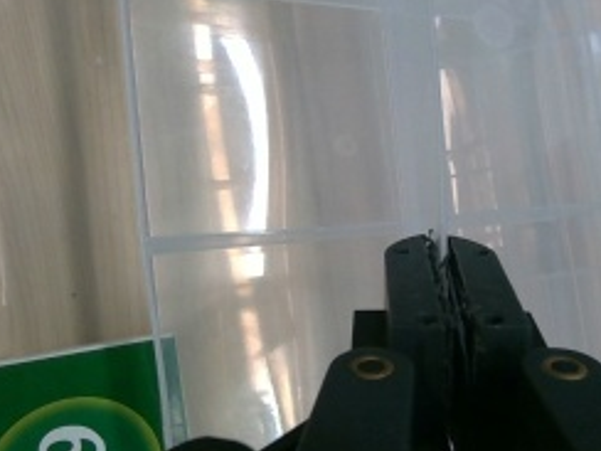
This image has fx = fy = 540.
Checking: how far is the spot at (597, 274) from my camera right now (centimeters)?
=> About 35.2 centimeters.
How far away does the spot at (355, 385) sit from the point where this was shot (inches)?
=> Looks like 2.7 inches.
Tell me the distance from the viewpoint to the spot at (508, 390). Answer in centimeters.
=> About 7.5 centimeters.
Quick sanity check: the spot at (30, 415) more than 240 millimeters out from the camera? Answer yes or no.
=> No.
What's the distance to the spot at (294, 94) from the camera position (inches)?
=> It's roughly 12.6 inches from the lens.
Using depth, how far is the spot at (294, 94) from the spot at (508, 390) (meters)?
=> ~0.266 meters
